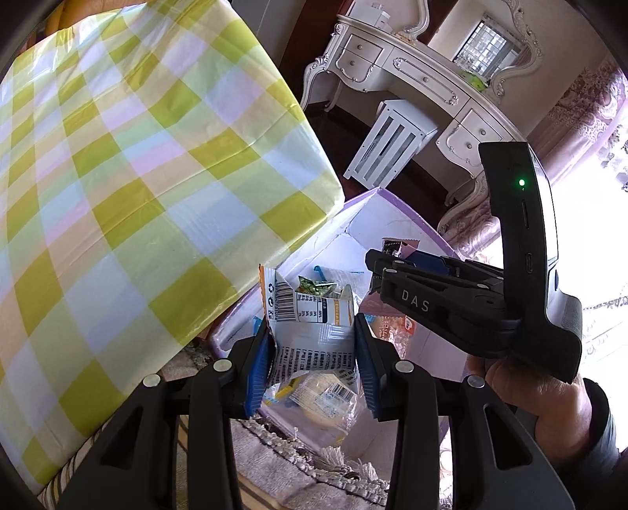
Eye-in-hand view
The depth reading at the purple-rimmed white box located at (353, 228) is 16.1 inches.
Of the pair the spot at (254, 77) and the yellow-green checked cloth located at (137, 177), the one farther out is the spot at (254, 77).
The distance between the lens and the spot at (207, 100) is 8.6 inches.
